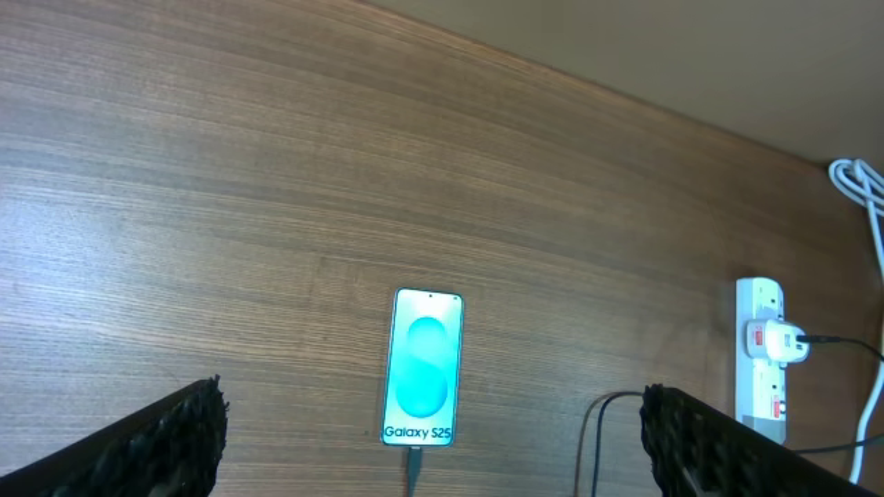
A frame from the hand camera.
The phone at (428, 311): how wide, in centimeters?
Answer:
I'd say 7cm.
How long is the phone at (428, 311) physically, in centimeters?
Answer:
About 14cm.
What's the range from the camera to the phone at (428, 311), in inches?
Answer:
It's roughly 17in from the lens.
